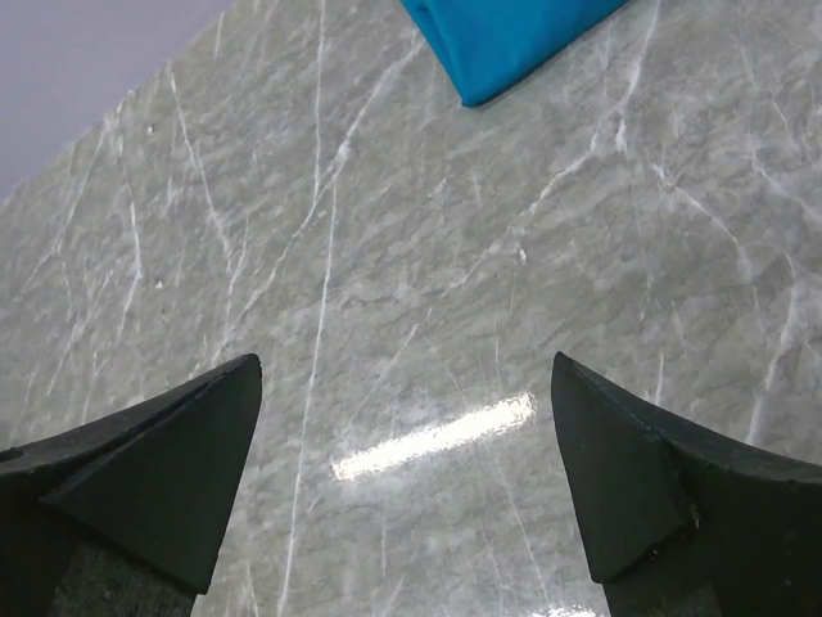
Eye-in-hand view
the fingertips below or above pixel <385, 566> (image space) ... Above.
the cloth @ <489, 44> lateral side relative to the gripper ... Right.
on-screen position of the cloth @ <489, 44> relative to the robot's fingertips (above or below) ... Above.
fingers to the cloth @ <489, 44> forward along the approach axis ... 27.8 centimeters.
